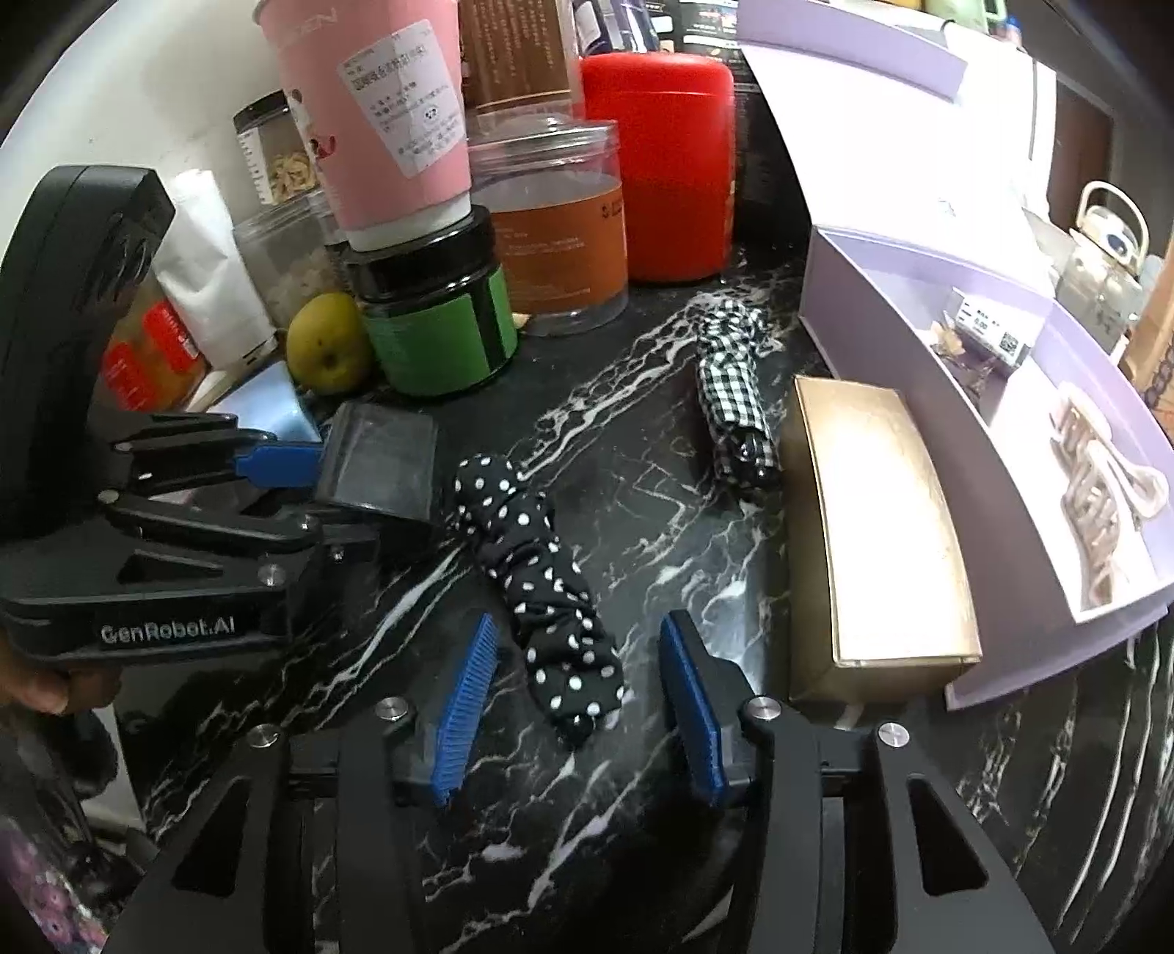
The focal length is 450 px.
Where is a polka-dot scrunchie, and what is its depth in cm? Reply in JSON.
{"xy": [543, 587], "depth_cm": 12.4}
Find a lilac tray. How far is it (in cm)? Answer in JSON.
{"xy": [830, 293], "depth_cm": 18.5}
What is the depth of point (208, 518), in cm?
8.5
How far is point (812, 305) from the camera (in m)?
0.210
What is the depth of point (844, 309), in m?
0.172
